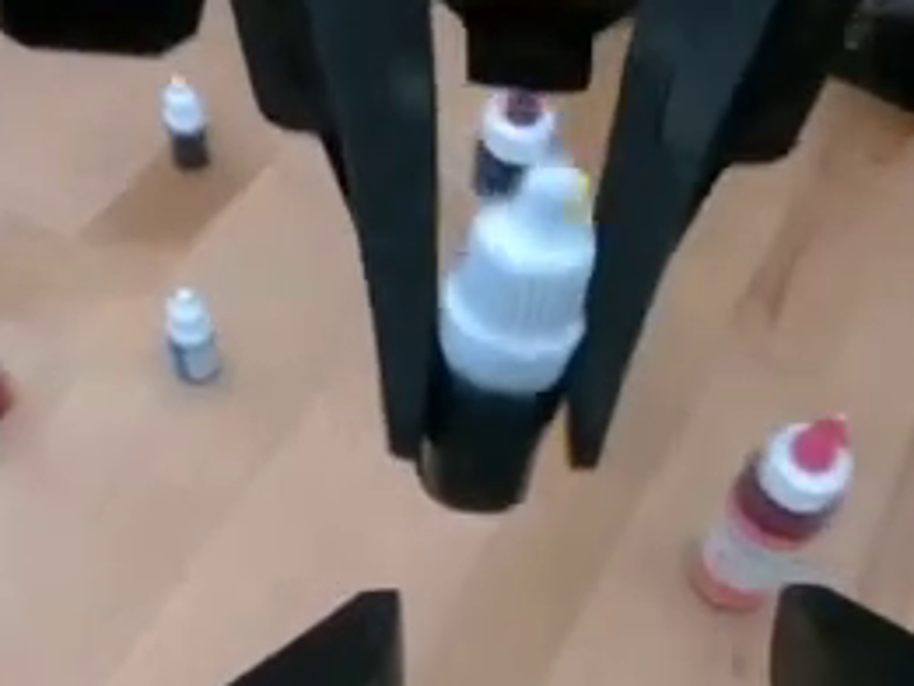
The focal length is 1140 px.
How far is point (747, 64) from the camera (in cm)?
14.8
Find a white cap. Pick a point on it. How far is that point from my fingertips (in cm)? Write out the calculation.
Where the fingertips would meet: pixel (567, 643), depth ≈ 11.0 cm
White cap: pixel (509, 316), depth ≈ 12.9 cm
Ahead = object depth - fingertip depth = 12.9 - 11.0 = 1.9 cm
Right of the fingertips ≈ -0.5 cm
Down from the fingertips ≈ -3.4 cm
Total distance = √(ahead² + right² + down²) = √(1.9² + (-0.5)² + (-3.4)²) = 3.9 cm
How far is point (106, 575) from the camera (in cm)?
43.5
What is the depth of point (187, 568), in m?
0.439
